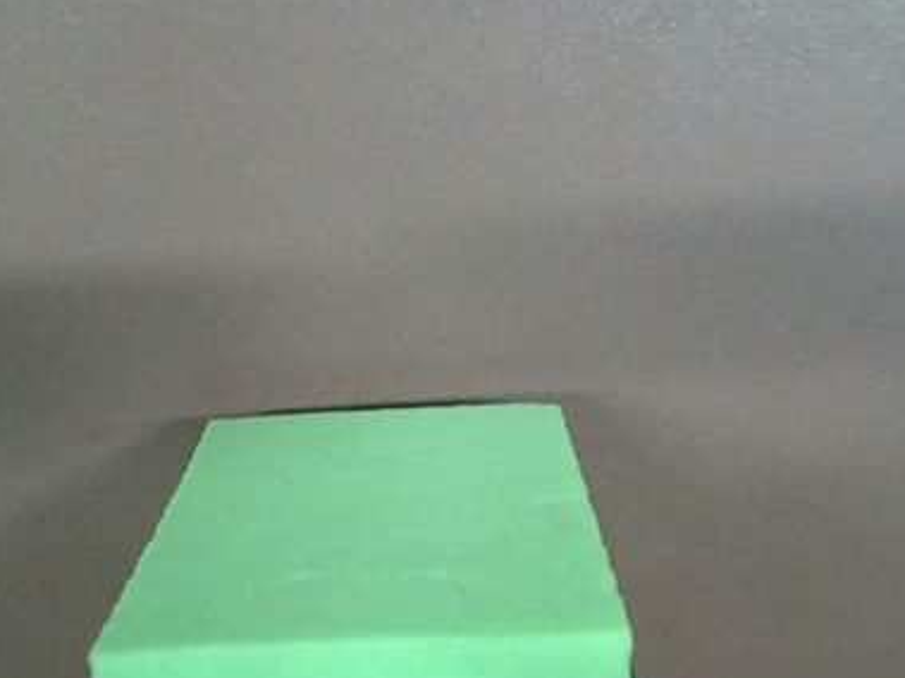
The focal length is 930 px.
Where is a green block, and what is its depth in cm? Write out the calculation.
Location: (364, 650)
Edges: (101, 635), (629, 635)
Apparent size = 629 - 101 = 528 px
True size ≈ 6.0 cm
Distance = focal length * true size / apparent size = 930 * 6.0 / 528 = 10.6 cm
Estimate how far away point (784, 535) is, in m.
0.184
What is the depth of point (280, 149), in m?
0.161
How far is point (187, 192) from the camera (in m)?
0.161
